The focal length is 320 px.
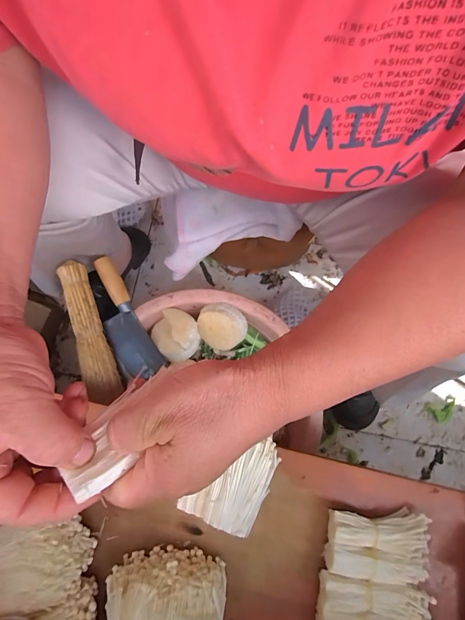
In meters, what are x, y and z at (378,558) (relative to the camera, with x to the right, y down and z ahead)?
(0.162, 0.276, 0.353)

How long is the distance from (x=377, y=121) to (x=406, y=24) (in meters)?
0.039

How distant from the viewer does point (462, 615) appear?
35.7 centimetres

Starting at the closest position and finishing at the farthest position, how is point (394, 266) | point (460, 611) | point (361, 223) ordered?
point (394, 266), point (361, 223), point (460, 611)

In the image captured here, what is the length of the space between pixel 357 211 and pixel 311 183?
142 millimetres

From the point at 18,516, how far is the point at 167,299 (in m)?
0.399

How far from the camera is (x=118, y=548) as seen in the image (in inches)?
14.41

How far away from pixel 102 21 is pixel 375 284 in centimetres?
19.3

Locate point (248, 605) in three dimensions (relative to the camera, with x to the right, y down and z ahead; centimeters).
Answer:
(1.8, 33.5, 36.0)

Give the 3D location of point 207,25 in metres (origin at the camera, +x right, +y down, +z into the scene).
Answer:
(-0.011, -0.127, 0.141)

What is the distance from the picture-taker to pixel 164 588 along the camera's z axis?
317 mm

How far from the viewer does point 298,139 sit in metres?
0.175

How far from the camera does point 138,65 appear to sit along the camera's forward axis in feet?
0.534

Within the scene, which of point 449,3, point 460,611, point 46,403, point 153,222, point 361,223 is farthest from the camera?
point 153,222

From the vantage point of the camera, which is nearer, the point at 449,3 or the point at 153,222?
the point at 449,3

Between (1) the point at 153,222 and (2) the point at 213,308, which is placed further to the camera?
(1) the point at 153,222

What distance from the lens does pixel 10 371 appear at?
162 millimetres

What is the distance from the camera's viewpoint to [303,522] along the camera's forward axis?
37.8cm

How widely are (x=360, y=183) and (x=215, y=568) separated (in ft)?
1.322

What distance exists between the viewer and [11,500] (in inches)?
6.70

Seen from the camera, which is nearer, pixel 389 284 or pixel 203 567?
pixel 389 284

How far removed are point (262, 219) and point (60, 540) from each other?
0.461 meters

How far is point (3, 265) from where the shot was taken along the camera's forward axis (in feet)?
0.669
